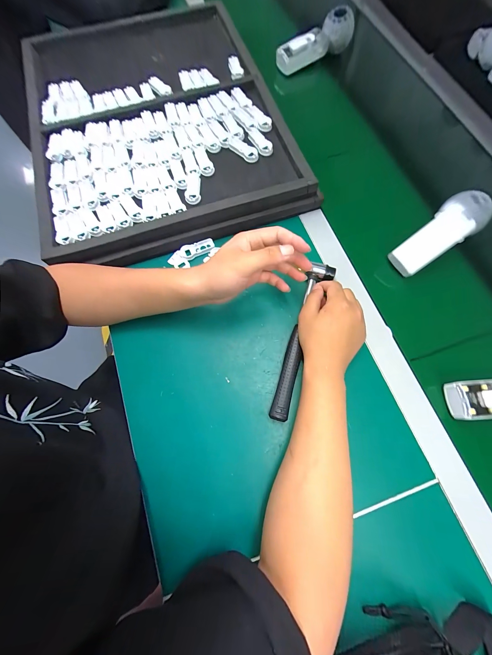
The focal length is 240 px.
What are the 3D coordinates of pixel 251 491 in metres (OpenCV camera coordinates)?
(0.008, 0.206, 0.286)

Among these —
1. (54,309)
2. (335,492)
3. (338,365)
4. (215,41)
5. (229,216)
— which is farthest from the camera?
(215,41)

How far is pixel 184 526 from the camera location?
27.5cm

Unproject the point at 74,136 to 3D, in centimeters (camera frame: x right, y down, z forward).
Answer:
(-29.6, -33.0, 44.2)

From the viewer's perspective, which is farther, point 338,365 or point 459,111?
point 459,111

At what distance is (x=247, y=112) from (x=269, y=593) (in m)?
0.661

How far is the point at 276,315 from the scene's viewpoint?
365 millimetres

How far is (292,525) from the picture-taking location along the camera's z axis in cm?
22.5

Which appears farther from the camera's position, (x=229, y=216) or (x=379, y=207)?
(x=379, y=207)

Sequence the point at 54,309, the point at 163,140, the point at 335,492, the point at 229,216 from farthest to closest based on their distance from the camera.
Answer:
the point at 163,140, the point at 229,216, the point at 54,309, the point at 335,492

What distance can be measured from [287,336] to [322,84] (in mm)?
643

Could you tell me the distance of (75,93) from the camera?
0.473 metres

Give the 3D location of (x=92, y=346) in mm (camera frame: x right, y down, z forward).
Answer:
(-480, 66, 763)

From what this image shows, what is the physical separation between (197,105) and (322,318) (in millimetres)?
459

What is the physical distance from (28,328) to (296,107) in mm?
786

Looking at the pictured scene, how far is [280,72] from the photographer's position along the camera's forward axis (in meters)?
0.557

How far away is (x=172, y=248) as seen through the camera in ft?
1.308

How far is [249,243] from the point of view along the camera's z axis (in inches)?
11.10

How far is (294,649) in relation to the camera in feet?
0.521

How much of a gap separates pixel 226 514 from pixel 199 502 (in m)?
0.036

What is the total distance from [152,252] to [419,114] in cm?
70.8

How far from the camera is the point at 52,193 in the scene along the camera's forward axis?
0.404m

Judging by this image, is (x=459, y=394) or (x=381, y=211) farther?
(x=381, y=211)
